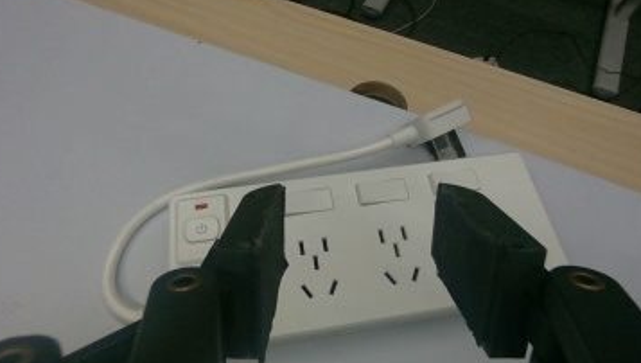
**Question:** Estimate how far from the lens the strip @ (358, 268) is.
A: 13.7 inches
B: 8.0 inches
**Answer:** B

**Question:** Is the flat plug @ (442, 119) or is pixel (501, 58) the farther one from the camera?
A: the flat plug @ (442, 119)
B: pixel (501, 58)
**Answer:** B

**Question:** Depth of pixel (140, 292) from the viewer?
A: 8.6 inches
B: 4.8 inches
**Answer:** A

